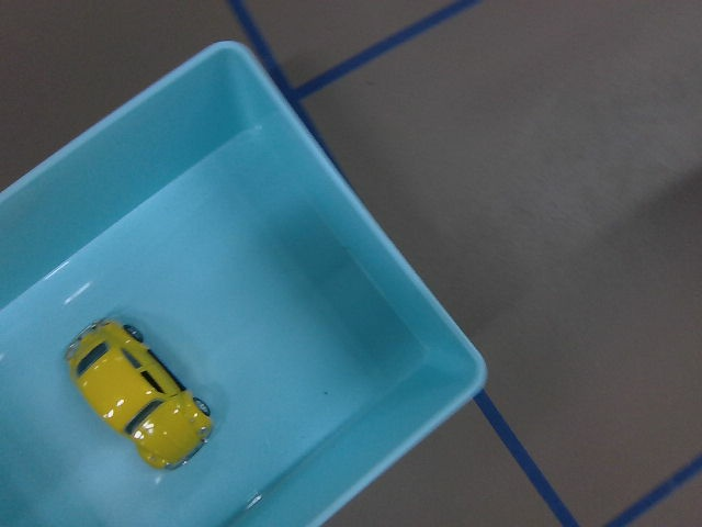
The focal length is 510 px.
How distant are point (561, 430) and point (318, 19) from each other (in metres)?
0.34

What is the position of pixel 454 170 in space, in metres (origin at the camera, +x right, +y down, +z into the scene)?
(0.074, -0.065, 0.362)

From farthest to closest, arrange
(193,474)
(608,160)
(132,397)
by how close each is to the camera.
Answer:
(608,160) → (193,474) → (132,397)

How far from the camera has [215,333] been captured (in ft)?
1.14

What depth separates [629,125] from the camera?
14.41 inches

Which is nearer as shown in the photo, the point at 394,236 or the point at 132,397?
the point at 132,397

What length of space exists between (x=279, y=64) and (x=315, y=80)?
0.095ft

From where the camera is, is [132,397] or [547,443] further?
[547,443]

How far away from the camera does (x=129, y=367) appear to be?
12.53 inches

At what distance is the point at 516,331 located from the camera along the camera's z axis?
353 mm

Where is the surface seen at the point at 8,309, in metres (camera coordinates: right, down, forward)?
(-0.235, 0.033, 0.346)

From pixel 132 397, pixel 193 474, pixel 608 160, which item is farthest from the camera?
pixel 608 160

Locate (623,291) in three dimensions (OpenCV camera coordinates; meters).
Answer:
(0.192, 0.021, 0.356)

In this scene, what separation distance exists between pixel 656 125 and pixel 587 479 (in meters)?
0.26

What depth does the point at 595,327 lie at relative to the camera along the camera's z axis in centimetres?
35.4

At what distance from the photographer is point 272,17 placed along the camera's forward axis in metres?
0.37

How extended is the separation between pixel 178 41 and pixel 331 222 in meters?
0.17

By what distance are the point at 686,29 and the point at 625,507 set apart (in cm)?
34.8

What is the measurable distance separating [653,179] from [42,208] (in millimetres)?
396

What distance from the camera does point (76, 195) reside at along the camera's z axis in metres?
0.29

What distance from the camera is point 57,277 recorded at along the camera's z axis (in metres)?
0.35

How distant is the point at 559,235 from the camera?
0.36 metres

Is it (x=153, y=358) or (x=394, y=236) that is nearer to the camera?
(x=153, y=358)
